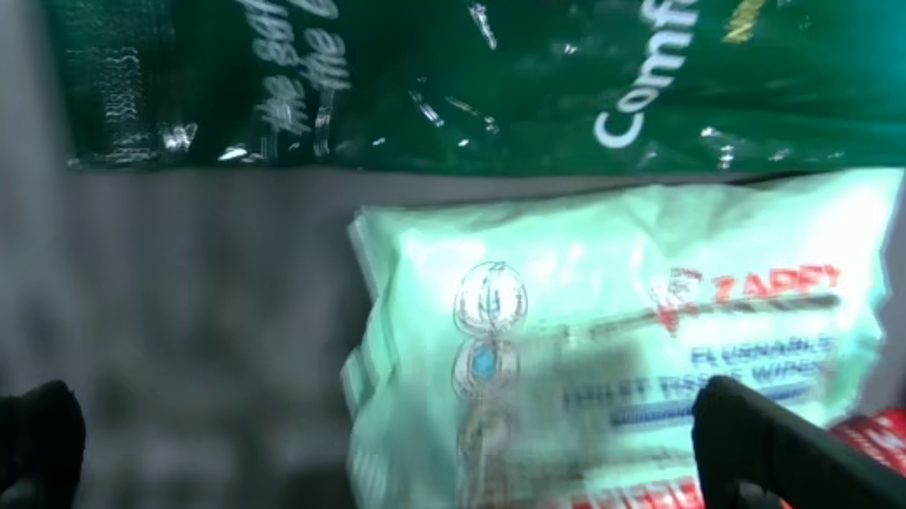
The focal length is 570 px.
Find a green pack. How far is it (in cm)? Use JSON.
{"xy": [567, 309], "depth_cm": 11.6}
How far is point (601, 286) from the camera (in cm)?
11.6
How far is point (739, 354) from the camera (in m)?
0.121
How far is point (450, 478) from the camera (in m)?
0.120
